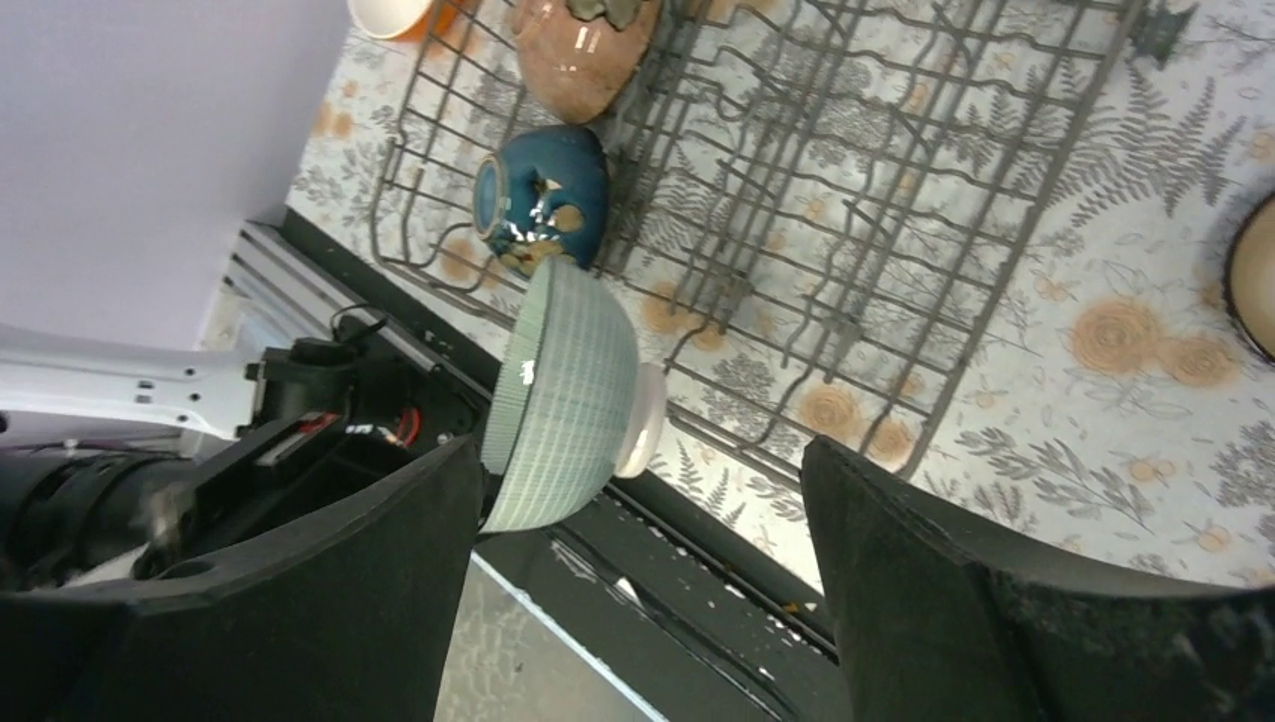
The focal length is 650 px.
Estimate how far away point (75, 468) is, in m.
0.233
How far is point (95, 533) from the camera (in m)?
0.215
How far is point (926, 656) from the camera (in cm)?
8.2
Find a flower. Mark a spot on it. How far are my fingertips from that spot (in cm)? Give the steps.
Where the fingertips would meet: at (640, 448), depth ≈ 14.9 cm
Flower: at (1117, 327), depth ≈ 37.5 cm
Forward = object depth - fingertip depth = 37.5 - 14.9 = 22.6 cm
Right of the fingertips ≈ 27.7 cm
Down from the fingertips ≈ -4.2 cm
Total distance = sqrt(forward^2 + right^2 + down^2) = sqrt(22.6^2 + 27.7^2 + (-4.2)^2) = 36.0 cm
